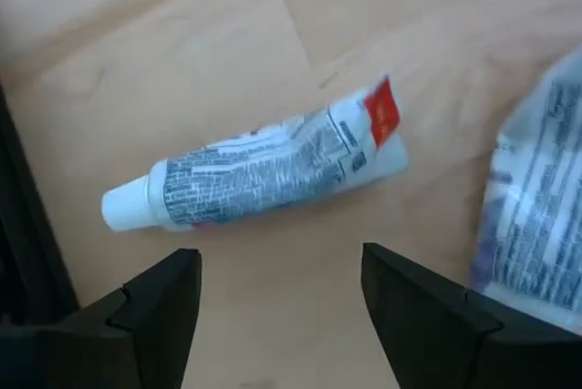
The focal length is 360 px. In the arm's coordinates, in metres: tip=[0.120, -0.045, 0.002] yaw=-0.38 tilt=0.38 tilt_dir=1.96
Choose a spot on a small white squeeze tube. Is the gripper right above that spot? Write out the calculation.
Small white squeeze tube: pixel (255, 165)
Where the gripper would land: (292, 238)
Offset right in the image ≈ -0.009 m
Offset up in the image ≈ 0.027 m
Image right, in the arm's axes = (cos(yaw), sin(yaw)) = (cos(-0.38), sin(-0.38)) = (0.929, -0.371)
Image up, in the arm's axes = (-sin(yaw), cos(yaw)) = (0.371, 0.929)
Move = offset right × image right + offset up × image up = -0.009 × (0.929, -0.371) + 0.027 × (0.371, 0.929) = (0.002, 0.028) m
New position = tip + move = (0.120, -0.045) + (0.002, 0.028) = (0.122, -0.017) m
Distance to move = √(0.002² + 0.028²) = 0.028 m
Lined up (within 0.02 m)? 0.028 ≥ 0.02, so no
